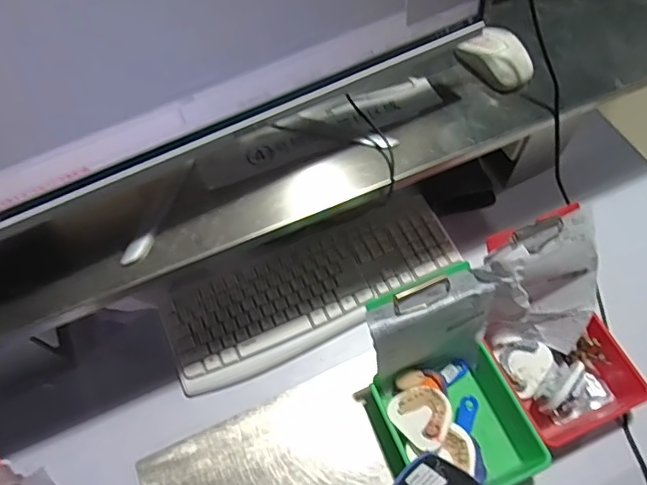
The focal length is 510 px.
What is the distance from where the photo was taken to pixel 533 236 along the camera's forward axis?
0.586 metres

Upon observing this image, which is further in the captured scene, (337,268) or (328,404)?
(337,268)

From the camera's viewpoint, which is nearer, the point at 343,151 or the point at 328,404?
the point at 343,151

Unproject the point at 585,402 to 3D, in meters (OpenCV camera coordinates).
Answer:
(0.339, 0.208, 0.665)

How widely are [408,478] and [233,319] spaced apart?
1.131ft

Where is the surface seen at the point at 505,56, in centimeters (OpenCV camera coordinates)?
(21.5, -22.0, 60.7)

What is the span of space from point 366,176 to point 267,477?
1.259 feet

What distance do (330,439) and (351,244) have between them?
0.897ft

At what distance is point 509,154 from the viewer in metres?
0.777

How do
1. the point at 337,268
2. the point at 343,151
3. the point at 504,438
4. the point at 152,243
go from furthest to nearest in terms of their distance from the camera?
the point at 337,268 > the point at 504,438 > the point at 343,151 > the point at 152,243

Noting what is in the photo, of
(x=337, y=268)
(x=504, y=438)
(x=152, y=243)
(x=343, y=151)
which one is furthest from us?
(x=337, y=268)

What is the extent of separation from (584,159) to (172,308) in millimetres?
749

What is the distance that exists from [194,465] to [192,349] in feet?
0.471

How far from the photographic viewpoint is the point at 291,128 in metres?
0.600

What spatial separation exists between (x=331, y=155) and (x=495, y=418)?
39.1 centimetres

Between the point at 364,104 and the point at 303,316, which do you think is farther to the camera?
the point at 303,316

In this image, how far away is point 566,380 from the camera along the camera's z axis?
23.99 inches

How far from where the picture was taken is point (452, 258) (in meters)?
0.747

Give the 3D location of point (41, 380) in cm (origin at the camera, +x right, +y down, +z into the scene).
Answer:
(-37.8, 18.6, 68.9)

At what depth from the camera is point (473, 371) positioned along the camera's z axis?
67.9 cm

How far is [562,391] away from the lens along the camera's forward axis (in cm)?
60.9

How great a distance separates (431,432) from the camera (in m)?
0.597

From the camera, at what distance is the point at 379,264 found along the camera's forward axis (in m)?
0.750
